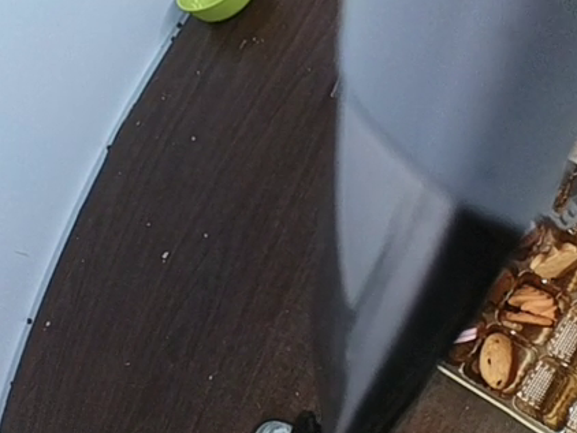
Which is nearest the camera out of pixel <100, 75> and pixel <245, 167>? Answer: Closer: pixel <245, 167>
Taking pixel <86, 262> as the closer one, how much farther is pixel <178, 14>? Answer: Just about 0.087 m.
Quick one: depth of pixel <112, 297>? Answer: Somewhere near 0.506 m.
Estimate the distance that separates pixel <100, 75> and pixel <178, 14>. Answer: Close to 0.155 m.
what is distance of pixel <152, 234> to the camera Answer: It's about 0.507 m away.
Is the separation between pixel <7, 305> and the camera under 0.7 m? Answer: yep
